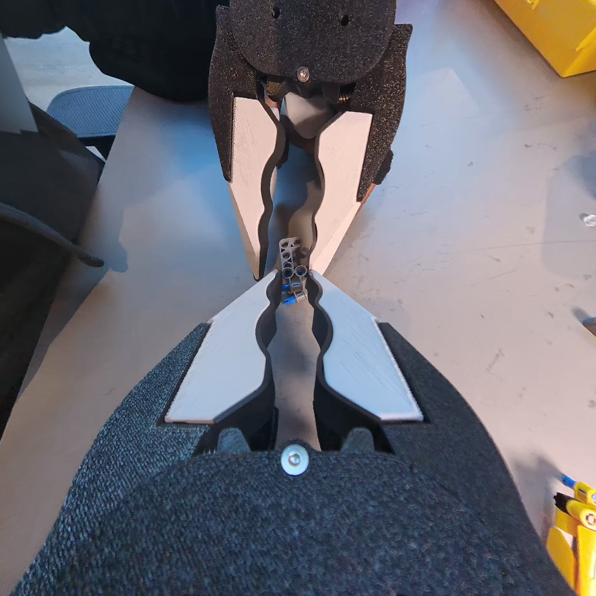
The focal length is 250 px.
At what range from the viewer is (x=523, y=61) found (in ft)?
0.778

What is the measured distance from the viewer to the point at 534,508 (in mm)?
133

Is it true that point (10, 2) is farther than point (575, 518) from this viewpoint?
Yes

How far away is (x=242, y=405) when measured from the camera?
6.6cm

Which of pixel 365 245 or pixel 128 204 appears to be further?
pixel 128 204

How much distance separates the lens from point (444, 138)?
21.4 cm

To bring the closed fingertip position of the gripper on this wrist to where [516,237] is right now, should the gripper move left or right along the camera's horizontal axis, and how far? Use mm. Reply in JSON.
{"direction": "right", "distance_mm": 160}

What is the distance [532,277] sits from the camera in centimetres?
17.2

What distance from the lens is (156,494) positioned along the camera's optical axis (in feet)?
0.152

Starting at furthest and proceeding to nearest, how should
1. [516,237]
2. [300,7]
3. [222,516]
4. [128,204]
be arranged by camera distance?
[128,204] → [516,237] → [300,7] → [222,516]

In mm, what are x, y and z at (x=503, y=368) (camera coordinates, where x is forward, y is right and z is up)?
(156, 128, -44)

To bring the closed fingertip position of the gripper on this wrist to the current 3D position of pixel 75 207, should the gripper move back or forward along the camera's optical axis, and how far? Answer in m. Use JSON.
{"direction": "forward", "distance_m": 0.044}

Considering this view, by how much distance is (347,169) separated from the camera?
0.133 metres

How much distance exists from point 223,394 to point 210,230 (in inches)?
6.32

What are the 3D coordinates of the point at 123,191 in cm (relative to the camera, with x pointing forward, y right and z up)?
(21.6, -15.1, 9.2)

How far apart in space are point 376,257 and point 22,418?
10.25 inches

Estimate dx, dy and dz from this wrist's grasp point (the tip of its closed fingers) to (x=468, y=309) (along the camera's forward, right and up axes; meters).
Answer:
(0.016, 0.115, -0.022)

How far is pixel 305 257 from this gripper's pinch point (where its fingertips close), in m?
0.021

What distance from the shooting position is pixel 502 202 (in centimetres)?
19.2

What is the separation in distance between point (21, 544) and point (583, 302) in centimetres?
37.1

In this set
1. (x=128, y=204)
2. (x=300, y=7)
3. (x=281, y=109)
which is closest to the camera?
(x=300, y=7)

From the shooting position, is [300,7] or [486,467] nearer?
[486,467]

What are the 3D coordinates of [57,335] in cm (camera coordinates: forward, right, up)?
(17.8, -17.1, -2.7)

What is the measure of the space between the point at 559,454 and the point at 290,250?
19.4 centimetres

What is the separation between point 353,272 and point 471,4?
342 millimetres

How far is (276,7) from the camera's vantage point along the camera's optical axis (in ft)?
0.360
